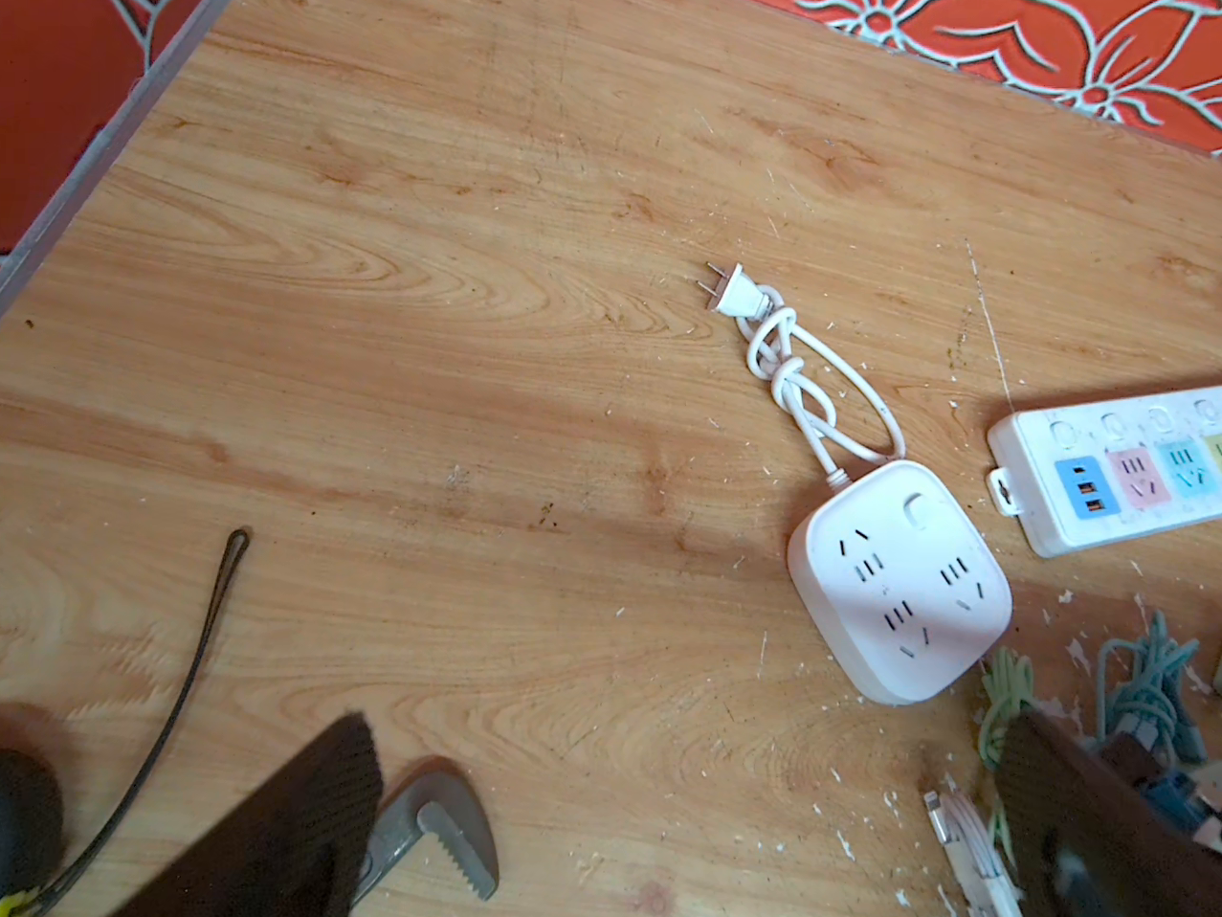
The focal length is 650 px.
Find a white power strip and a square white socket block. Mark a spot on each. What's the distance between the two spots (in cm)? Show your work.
White power strip: pixel (1135, 466), depth ≈ 40.0 cm
Square white socket block: pixel (899, 578), depth ≈ 32.9 cm
Gap in the image plane ≈ 17.5 cm
Depth gap = 40.0 - 32.9 = 7.1 cm
Straight-line distance = √(gap in the image plane² + depth gap²) = √(17.5² + 7.1²) = 18.9 cm
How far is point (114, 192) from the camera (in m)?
0.35
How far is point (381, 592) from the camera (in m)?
0.30
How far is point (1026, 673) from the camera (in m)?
0.33
